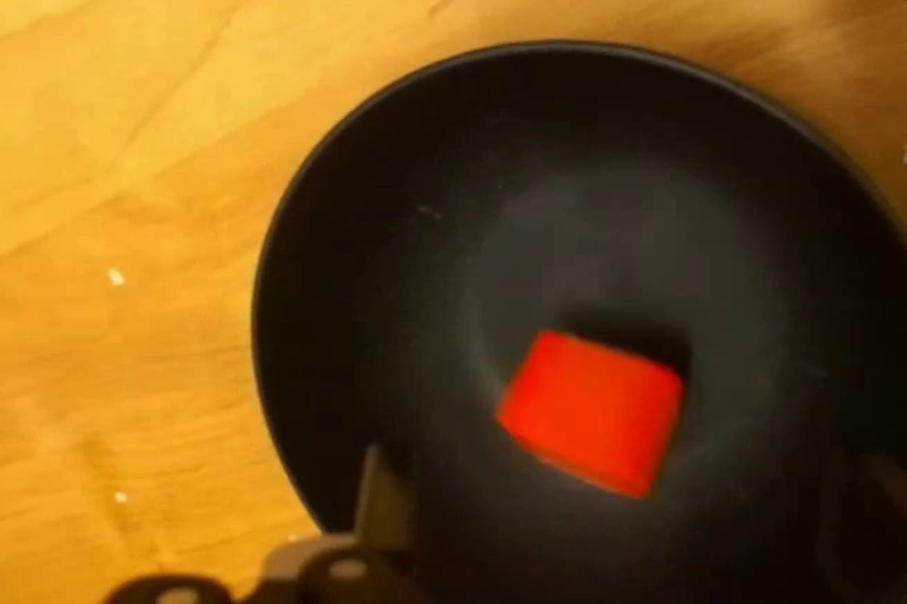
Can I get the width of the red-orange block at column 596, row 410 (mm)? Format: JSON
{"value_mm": 43}
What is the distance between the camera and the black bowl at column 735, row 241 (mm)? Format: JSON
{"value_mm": 273}
